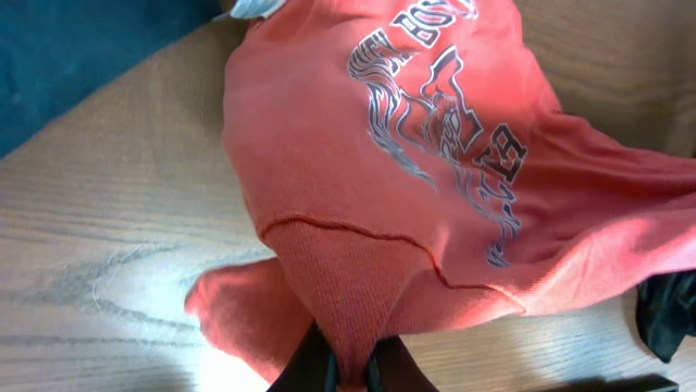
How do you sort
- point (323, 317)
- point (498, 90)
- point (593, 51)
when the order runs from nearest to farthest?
point (323, 317)
point (498, 90)
point (593, 51)

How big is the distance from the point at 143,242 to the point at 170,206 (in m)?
0.035

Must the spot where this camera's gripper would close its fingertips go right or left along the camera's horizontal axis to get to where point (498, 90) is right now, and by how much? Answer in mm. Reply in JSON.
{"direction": "right", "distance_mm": 154}

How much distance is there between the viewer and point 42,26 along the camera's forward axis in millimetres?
197

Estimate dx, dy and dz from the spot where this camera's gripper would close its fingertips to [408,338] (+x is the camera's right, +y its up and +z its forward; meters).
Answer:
(0.062, -0.117, 0.280)

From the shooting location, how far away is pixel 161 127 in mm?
279

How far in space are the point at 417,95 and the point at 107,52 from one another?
23.4cm

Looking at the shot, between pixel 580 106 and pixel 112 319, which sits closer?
pixel 112 319

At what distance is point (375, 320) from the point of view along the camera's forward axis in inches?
3.13

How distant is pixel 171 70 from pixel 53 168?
0.112 meters

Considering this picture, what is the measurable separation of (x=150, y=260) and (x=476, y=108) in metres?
0.330

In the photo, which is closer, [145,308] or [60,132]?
[60,132]

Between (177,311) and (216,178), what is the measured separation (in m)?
0.117

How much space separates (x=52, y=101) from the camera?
214mm

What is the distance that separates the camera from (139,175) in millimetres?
277

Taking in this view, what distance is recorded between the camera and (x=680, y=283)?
19.88 inches

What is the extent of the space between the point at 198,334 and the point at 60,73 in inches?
8.58

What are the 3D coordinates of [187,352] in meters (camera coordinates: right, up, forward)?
(-0.140, -0.133, 0.300)

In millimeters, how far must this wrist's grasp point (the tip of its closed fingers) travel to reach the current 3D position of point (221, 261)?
237

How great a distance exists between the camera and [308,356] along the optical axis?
0.212 feet

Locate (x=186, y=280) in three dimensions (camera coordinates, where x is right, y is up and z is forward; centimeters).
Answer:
(-13.8, -7.0, 29.5)

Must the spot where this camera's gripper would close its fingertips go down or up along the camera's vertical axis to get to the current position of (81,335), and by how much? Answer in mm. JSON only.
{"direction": "down", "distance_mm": 75}

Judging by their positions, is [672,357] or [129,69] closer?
[129,69]

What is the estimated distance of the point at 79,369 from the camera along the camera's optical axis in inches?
10.75

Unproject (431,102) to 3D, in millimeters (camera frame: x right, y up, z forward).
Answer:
(74, 86, 325)

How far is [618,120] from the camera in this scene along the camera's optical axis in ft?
1.522

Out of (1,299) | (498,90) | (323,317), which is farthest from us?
(498,90)
